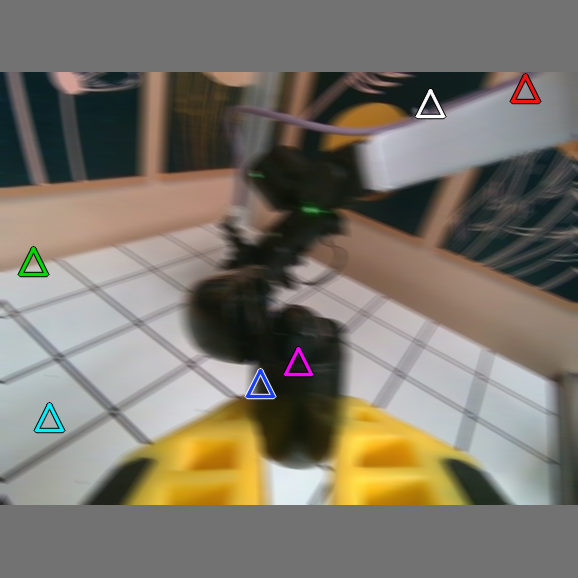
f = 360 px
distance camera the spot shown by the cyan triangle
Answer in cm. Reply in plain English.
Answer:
I'd estimate 32.7 cm.
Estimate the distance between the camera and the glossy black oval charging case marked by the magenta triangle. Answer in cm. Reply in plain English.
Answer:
It's about 7.0 cm away.
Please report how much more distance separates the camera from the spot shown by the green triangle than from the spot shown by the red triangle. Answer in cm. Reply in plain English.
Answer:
About 25.4 cm further away.
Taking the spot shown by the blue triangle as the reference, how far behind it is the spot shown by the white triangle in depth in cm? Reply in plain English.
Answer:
Around 52.7 cm deeper.
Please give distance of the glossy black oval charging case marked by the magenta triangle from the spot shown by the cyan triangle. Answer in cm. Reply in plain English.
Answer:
About 35.5 cm, straight-line.
